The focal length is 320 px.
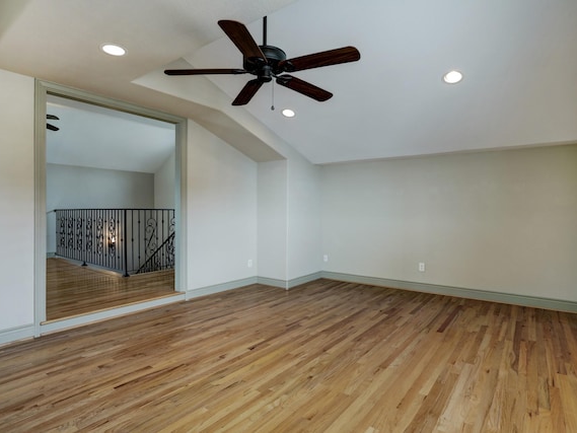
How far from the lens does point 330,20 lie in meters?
2.86

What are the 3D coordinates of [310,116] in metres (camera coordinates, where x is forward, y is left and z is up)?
(4.38, -0.30, 1.37)

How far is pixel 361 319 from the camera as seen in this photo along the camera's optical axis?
381 cm

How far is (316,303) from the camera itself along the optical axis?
450 cm

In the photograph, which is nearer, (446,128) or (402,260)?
(446,128)

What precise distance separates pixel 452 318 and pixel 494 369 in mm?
1286

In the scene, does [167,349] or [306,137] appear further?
[306,137]

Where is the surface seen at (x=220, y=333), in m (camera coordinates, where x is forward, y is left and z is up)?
(3.39, 0.71, -1.23)

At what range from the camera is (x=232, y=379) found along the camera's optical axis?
2.45 meters

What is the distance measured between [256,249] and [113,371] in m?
3.31

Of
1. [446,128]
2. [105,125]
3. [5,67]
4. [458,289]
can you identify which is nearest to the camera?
[5,67]

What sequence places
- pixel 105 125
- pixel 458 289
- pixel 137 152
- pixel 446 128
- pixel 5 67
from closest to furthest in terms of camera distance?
1. pixel 5 67
2. pixel 446 128
3. pixel 458 289
4. pixel 105 125
5. pixel 137 152

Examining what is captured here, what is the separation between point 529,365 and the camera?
2.67m

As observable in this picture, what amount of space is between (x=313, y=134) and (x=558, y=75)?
2.85m

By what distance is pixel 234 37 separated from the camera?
196cm

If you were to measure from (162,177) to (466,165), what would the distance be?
8616 mm

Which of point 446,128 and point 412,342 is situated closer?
point 412,342

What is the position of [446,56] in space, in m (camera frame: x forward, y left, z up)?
(2.96, -1.46, 1.48)

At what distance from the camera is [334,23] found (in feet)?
9.47

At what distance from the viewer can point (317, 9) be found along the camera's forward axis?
9.10ft

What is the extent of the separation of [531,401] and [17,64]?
192 inches

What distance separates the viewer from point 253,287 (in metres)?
5.42

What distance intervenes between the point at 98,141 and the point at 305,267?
6.31 metres
